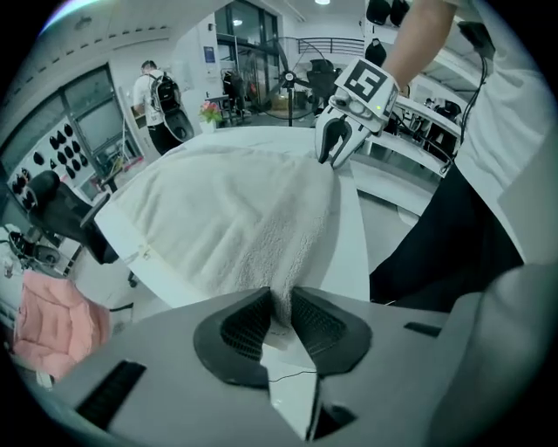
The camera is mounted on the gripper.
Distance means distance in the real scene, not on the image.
<question>What distance separates point (289,111) from point (352,295)? Answer in a sentence.</question>
<answer>The distance is about 62.1 inches.</answer>
<question>What distance separates point (384,195) from point (355,260)? Answer in a sentence.</question>
<answer>The distance is about 55.6 inches.</answer>
<question>What distance separates point (392,206) from point (281,209)? Answer in a sentence.</question>
<answer>The distance is about 63.9 inches.</answer>
